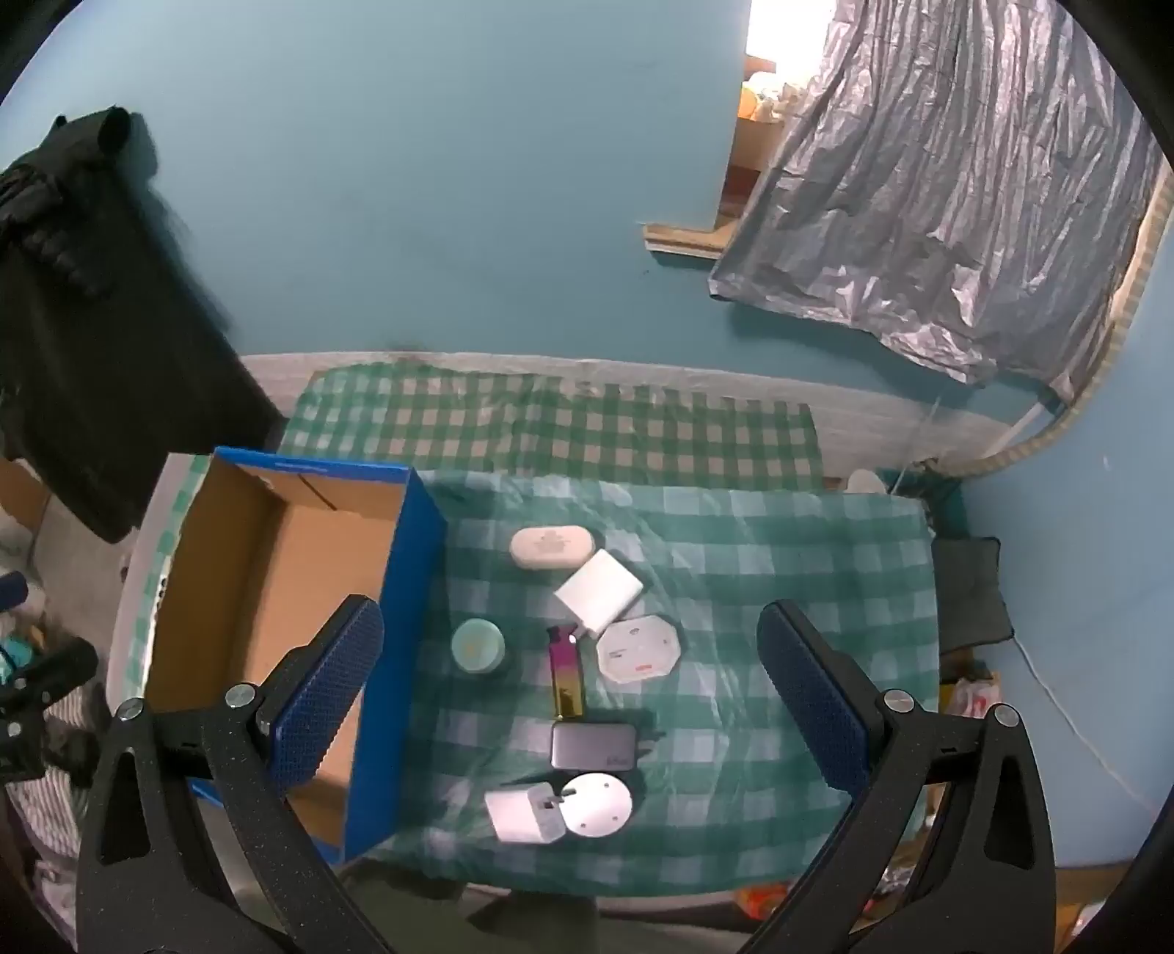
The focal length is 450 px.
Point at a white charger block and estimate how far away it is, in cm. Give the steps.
Position in the image: (601, 588)
Endpoints: (574, 616), (624, 567)
Size in the image = √((624 - 574)² + (616 - 567)²) = 70 px
Real size ≈ 5.9 cm
Depth = focal length × real size / size in the image = 450 × 5.9 / 70 = 37.9 cm
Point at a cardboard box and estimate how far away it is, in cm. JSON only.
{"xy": [279, 538], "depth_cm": 41.7}
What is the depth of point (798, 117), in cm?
36.1
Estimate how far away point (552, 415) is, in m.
0.873
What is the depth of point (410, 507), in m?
0.336
